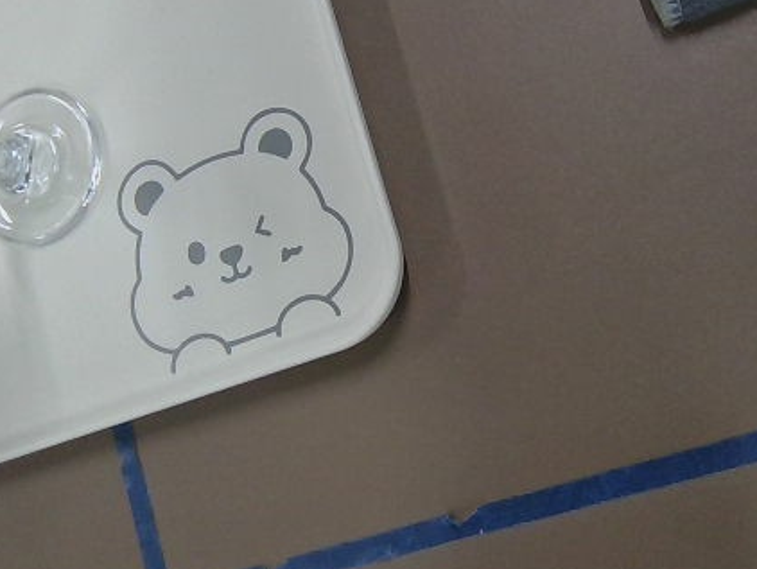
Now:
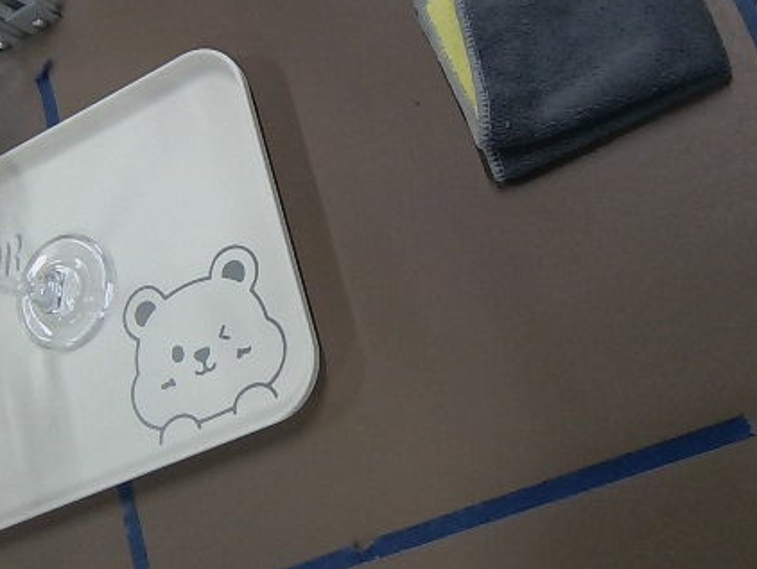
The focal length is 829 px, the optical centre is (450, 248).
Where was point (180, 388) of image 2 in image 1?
[200, 299]
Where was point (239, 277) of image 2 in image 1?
[284, 152]
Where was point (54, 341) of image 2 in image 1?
[20, 232]
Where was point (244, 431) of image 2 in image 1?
[293, 360]
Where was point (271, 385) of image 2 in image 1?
[331, 298]
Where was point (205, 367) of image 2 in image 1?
[236, 271]
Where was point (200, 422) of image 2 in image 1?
[228, 345]
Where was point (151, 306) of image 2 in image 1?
[157, 187]
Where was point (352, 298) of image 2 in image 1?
[447, 184]
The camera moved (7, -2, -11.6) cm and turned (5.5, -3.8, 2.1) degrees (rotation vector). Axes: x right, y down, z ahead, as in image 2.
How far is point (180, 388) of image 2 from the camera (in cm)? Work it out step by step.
Match in image 1: (200, 299)
Lens distortion: small
Without the rotation = (200, 299) rotated by (-5.5, 3.8, -2.1) degrees = (260, 386)
Parallax in x = 260 - 180 = 80 px
Pixels from centre = 260 - 450 = -190 px
Depth = (focal length · move right - pixels from centre · move ahead) / parallax = (829 · 7 - (-190) · (-11.6)) / 80 = (5803 - 2204) / 80 = 3599 / 80 = 45.0 cm
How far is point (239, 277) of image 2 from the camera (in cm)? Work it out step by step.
Match in image 1: (284, 152)
Lens distortion: small
Without the rotation = (284, 152) rotated by (-5.5, 3.8, -2.1) degrees = (339, 238)
Parallax in x = 339 - 239 = 100 px
Pixels from centre = 339 - 450 = -111 px
Depth = (focal length · move right - pixels from centre · move ahead) / parallax = (829 · 7 - (-111) · (-11.6)) / 100 = (5803 - 1287.6) / 100 = 4515.4 / 100 = 45.2 cm
